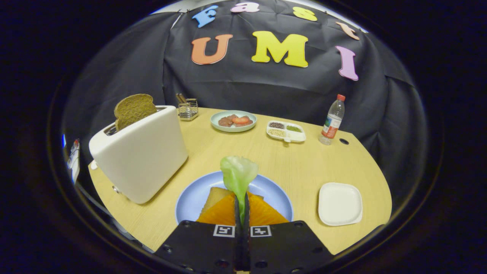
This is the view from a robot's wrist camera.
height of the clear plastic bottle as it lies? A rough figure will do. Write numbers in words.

twenty-three centimetres

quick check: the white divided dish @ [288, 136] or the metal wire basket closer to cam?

the white divided dish

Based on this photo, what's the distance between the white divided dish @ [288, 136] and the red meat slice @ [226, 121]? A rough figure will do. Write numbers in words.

twenty-seven centimetres

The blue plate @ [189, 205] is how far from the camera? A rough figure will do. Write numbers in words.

eighteen centimetres

